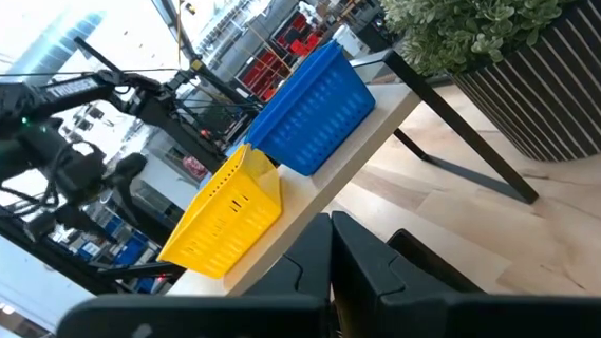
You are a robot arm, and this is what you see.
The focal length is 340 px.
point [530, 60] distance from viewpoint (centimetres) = 25
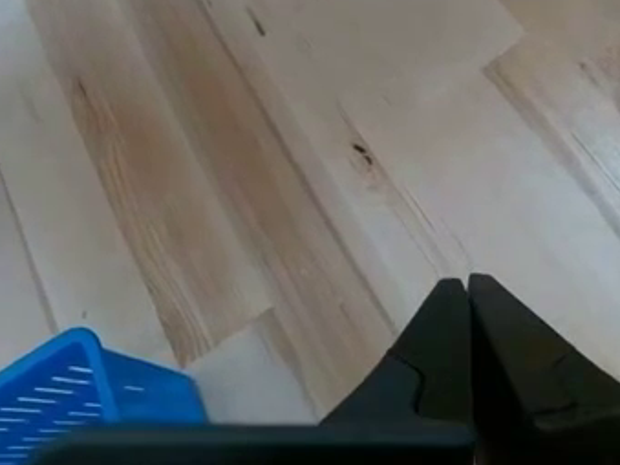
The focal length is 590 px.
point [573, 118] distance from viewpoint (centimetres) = 19
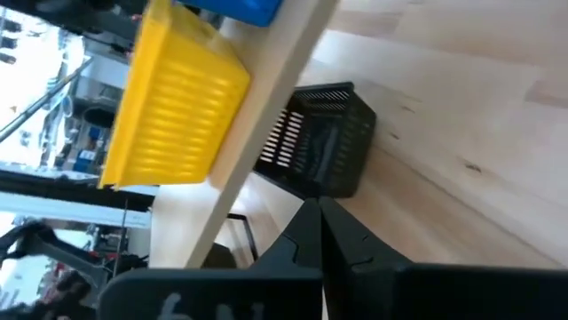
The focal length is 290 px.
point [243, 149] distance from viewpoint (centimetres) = 18
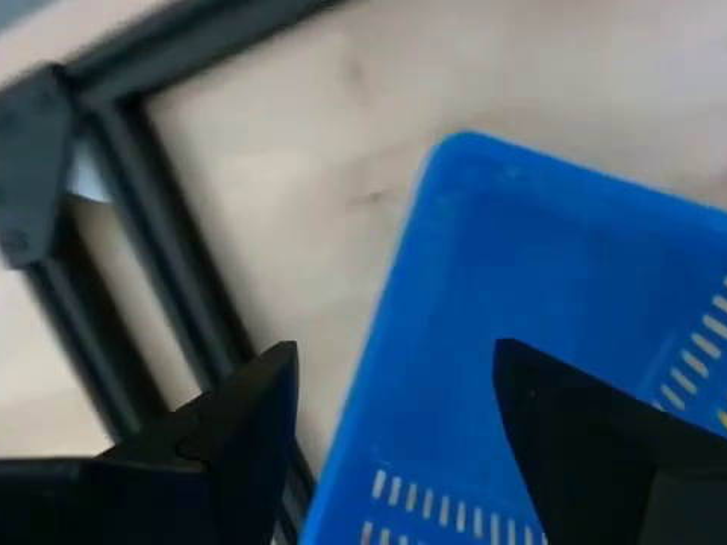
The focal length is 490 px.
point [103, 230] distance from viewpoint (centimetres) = 20
